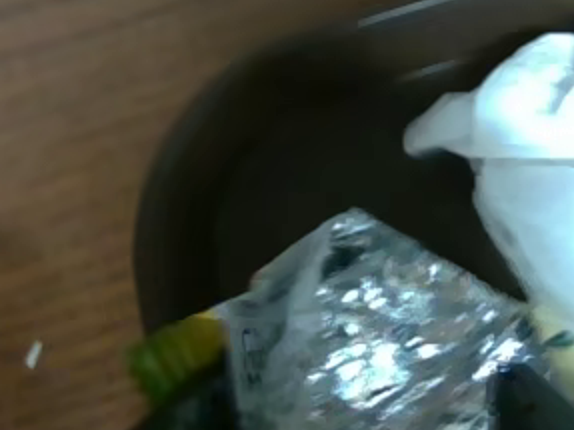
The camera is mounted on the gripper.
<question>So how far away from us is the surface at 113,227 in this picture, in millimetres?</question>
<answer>Around 169mm.</answer>
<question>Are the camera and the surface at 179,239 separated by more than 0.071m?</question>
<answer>yep</answer>
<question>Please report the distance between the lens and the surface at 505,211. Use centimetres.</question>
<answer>The surface at 505,211 sits about 13.0cm away.</answer>
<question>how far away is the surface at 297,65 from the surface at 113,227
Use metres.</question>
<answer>They're about 0.061m apart.</answer>
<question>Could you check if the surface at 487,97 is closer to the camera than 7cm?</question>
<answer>nope</answer>
